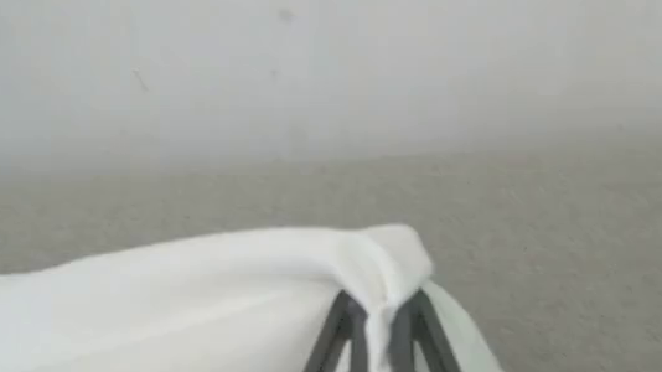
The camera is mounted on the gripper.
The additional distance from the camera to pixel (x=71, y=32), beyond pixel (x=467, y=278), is 17.6 cm.
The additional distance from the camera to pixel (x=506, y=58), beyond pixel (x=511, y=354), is 20.8 cm.
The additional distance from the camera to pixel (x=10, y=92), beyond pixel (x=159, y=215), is 14.7 cm.
